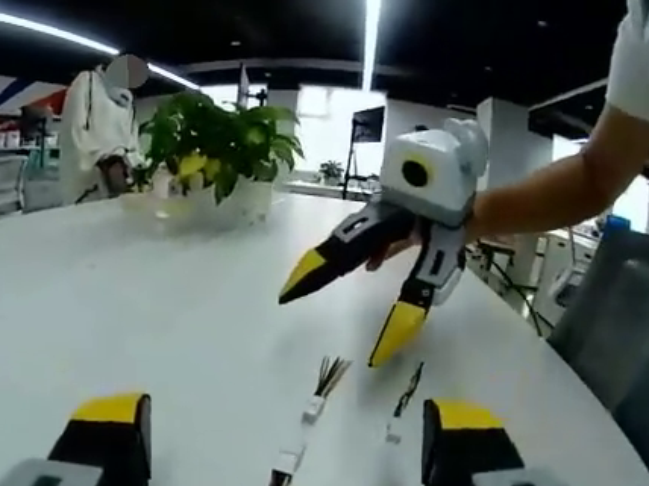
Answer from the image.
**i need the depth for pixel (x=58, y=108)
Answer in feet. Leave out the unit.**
11.8

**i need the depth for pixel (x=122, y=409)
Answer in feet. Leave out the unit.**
0.3

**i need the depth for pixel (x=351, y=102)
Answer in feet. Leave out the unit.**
17.5

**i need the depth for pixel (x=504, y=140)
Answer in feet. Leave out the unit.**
14.7

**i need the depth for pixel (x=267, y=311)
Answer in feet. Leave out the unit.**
1.1

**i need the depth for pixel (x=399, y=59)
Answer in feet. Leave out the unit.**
13.2

